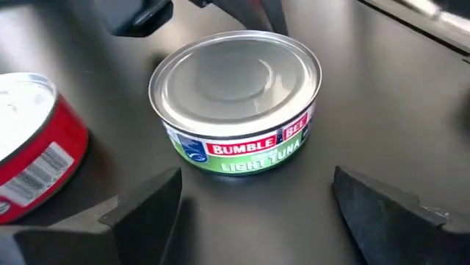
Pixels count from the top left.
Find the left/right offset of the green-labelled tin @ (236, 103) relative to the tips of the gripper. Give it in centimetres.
Maybe 1.0 centimetres to the left.
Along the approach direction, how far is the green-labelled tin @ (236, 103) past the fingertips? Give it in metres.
It's 0.006 metres.
